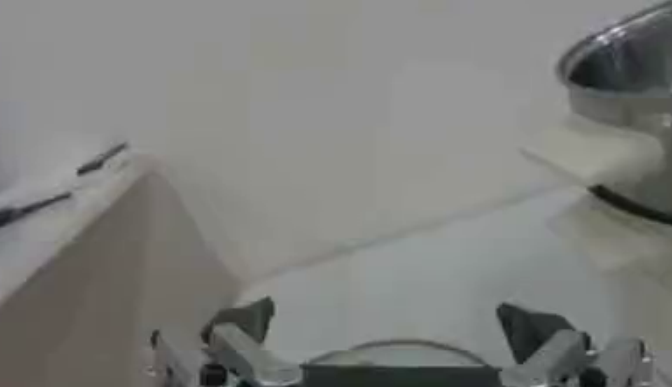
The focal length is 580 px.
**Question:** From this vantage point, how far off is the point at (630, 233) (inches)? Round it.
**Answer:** 13

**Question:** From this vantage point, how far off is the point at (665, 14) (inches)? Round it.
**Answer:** 17

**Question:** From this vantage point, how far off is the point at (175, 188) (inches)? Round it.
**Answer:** 31

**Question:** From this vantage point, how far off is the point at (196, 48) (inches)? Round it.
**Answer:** 28

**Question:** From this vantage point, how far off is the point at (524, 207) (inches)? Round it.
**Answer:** 28

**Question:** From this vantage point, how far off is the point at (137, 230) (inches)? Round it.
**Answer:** 32

